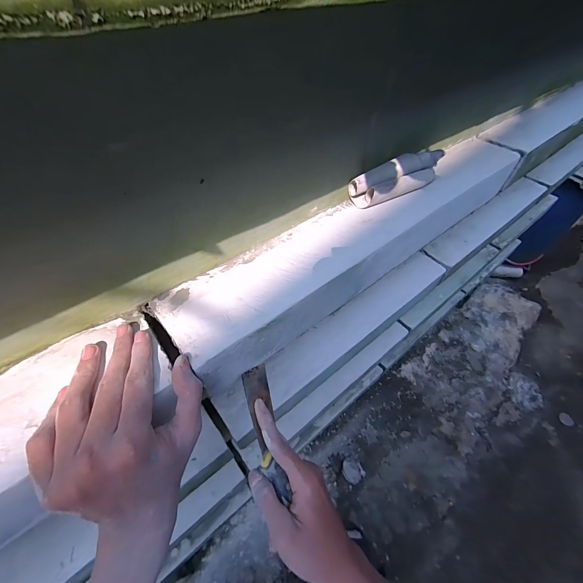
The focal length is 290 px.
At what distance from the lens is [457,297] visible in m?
1.401

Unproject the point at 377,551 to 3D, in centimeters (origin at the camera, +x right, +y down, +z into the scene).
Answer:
(35.5, 106.6, 117.5)

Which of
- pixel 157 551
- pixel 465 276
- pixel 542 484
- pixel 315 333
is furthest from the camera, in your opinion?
pixel 542 484

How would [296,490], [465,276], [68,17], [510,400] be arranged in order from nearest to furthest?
[68,17] → [296,490] → [465,276] → [510,400]

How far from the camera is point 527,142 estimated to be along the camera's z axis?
0.500m

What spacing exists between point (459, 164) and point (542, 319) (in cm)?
220.9

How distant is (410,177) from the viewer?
0.375m

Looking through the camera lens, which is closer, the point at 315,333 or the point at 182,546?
the point at 315,333

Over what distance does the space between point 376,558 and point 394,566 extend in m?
0.074

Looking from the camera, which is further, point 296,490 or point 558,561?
point 558,561

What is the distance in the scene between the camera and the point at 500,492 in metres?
1.356

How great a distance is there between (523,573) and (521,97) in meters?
1.696

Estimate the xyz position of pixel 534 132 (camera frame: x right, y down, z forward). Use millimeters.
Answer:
(447, -292, 526)

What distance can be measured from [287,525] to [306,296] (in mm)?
209

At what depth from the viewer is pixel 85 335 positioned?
0.804ft

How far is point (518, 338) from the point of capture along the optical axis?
6.327ft

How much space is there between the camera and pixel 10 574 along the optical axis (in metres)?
0.353

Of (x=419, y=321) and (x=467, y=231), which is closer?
(x=467, y=231)

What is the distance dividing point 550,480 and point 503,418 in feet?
0.993

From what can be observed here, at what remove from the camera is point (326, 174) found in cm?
32.7

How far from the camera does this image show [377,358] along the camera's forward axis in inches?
34.32

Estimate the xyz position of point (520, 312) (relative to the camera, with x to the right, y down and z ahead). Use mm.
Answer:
(1606, 150, 2004)

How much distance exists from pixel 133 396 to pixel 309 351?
1.272 feet
